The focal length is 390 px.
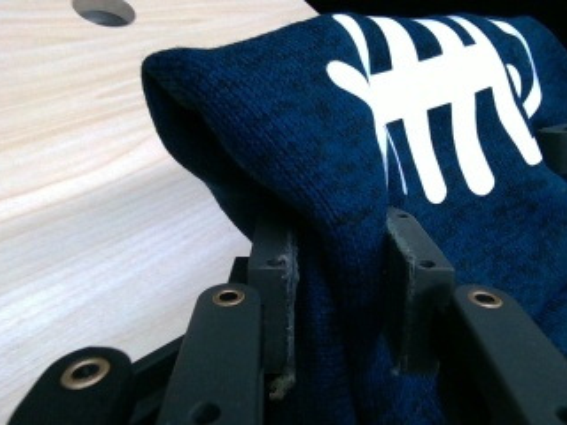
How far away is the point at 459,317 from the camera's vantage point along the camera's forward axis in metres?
0.064

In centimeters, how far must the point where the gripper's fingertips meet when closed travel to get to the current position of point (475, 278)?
5.6

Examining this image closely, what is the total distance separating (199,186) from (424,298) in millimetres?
222

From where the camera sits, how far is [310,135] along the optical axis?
0.086 m

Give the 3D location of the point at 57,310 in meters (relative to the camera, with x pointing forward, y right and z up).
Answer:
(0.202, -0.116, -0.051)

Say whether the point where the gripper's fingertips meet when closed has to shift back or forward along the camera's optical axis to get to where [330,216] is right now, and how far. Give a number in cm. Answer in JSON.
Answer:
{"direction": "back", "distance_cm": 2.9}

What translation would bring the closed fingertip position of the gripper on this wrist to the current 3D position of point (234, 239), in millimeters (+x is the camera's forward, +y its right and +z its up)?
(147, -47, -11)

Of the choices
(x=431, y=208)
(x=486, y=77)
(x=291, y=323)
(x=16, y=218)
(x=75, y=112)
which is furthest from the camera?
(x=75, y=112)

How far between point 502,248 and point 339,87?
3.76 inches

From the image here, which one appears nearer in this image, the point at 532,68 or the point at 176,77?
the point at 176,77

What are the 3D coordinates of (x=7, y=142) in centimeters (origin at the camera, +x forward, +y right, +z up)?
(24.4, -17.0, 4.3)

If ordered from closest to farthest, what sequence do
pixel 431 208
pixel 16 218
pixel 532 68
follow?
pixel 431 208
pixel 532 68
pixel 16 218

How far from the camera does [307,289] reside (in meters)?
0.089

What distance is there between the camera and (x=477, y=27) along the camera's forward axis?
16.6 centimetres

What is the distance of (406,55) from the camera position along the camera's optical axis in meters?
0.126

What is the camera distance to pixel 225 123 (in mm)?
81

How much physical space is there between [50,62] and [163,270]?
18.6 centimetres

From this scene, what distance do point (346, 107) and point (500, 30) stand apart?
134 mm

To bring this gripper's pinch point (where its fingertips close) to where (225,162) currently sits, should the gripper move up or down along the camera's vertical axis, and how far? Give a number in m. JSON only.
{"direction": "up", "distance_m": 0.021}

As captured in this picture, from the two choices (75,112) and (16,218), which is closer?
(16,218)

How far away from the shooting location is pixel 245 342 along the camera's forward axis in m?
0.060

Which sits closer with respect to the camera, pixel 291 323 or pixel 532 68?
pixel 291 323

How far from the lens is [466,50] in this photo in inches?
6.12

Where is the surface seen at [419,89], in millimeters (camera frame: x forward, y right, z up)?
(129, 46, 42)

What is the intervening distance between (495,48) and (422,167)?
0.083m

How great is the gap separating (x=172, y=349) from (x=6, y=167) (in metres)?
0.226

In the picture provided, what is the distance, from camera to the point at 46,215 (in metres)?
0.227
